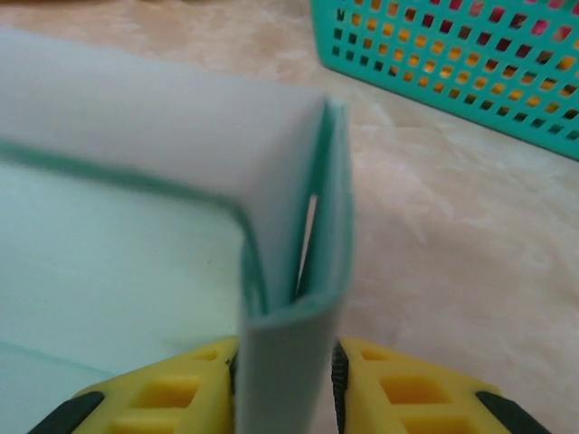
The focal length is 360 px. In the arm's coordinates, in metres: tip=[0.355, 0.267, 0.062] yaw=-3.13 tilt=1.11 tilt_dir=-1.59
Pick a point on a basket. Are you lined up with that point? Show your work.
Basket: pixel (491, 62)
Spot straight below the gripper: (282, 397)
Gap right in the picture ~ 0.117 m
Gap up in the picture ~ 0.167 m
Picture right, in the arm's axes = (cos(yaw), sin(yaw)) = (cos(-3.13), sin(-3.13)) = (-1.000, -0.012)
Picture up, in the arm's axes = (-sin(yaw), cos(yaw)) = (0.012, -1.000)
Move = gap right * picture right + gap up * picture up = 0.117 * (-1.000, -0.012) + 0.167 * (0.012, -1.000) = (-0.115, -0.168) m
Goal = tip + move = (0.355, 0.267) + (-0.115, -0.168) = (0.240, 0.099) m
Length of the move = sqrt((-0.115)**2 + (-0.168)**2) = 0.204 m
Lined up (within 0.02 m)? 0.204 >= 0.02, so no
